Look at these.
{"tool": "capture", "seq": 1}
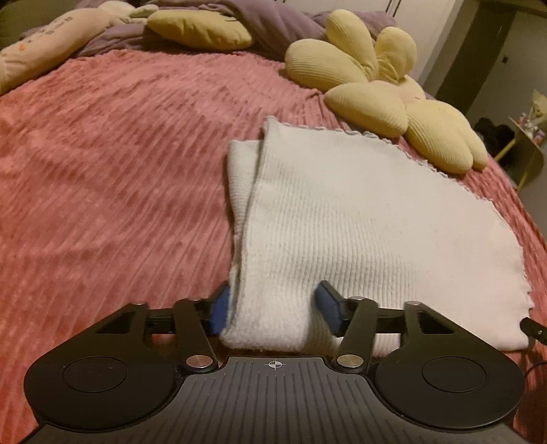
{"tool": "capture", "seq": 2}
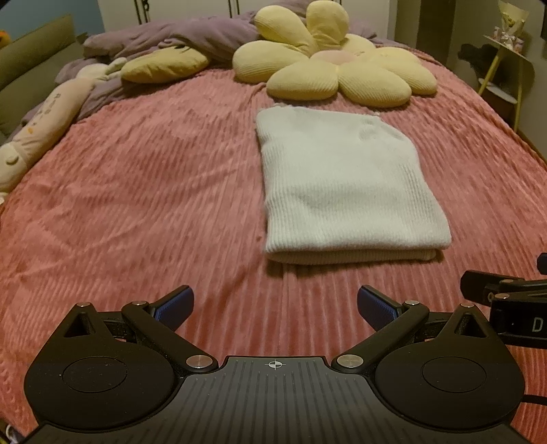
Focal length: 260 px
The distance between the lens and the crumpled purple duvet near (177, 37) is 636 millimetres.
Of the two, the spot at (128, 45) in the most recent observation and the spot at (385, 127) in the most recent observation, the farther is the spot at (128, 45) in the most recent observation.
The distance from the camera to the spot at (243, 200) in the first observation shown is 193 millimetres.
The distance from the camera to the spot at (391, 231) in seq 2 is 235 millimetres.
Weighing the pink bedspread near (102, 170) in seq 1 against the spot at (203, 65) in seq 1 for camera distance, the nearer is the pink bedspread near (102, 170) in seq 1.
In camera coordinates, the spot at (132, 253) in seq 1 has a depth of 165 millimetres.
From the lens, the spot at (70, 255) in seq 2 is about 286 millimetres away.
